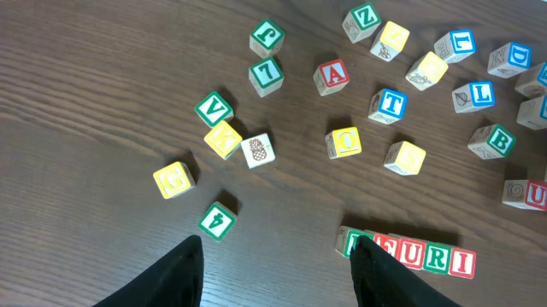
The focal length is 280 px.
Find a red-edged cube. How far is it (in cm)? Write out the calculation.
Pixel: (331, 77)
Endpoints: (315, 83), (346, 70)
Apparent span = sqrt((346 - 315)^2 + (83 - 70)^2) = 34 px
Physical span: about 3.9 cm
Distance from the camera = focal length * physical span / apparent span = 280 * 3.9 / 34 = 32.1 cm
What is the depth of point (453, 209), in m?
0.344
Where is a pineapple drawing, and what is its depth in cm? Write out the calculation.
Pixel: (255, 144)
Endpoints: (253, 139), (261, 159)
Apparent span = sqrt((261 - 253)^2 + (159 - 139)^2) = 22 px
Physical span: about 2.4 cm
Distance from the camera = focal length * physical span / apparent span = 280 * 2.4 / 22 = 30.5 cm
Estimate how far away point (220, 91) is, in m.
0.333
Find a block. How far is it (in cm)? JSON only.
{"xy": [509, 60], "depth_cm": 34.2}
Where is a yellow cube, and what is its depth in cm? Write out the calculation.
Pixel: (223, 139)
Endpoints: (212, 128), (234, 150)
Apparent span = sqrt((234 - 212)^2 + (150 - 128)^2) = 31 px
Physical span: about 3.3 cm
Distance from the camera = focal length * physical span / apparent span = 280 * 3.3 / 31 = 29.8 cm
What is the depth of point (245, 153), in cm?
29.7
